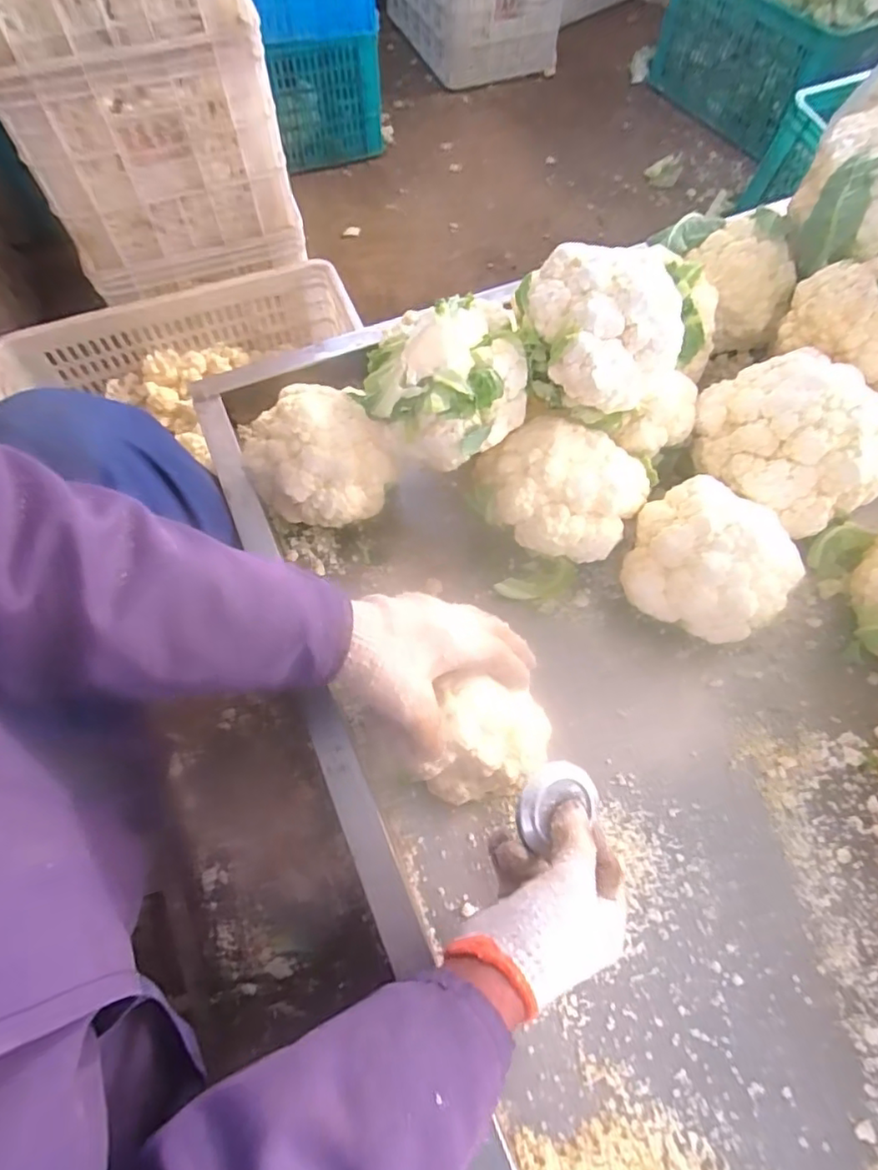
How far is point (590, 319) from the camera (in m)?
0.483
